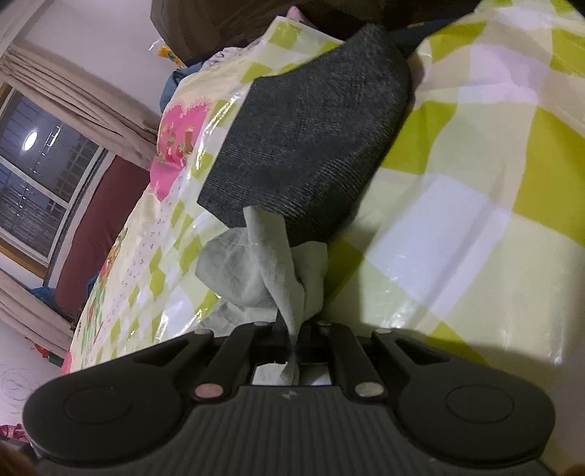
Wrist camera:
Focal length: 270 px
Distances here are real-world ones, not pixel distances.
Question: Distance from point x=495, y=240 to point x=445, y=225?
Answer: around 2.7 cm

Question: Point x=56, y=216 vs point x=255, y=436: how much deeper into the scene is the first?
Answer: around 185.7 cm

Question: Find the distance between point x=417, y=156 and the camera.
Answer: around 13.9 cm

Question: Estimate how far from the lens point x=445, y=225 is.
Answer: around 11.3 cm

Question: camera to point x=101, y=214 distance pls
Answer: around 186.0 cm

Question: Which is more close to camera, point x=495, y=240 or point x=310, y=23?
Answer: point x=495, y=240

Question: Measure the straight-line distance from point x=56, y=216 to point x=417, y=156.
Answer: around 290.7 cm

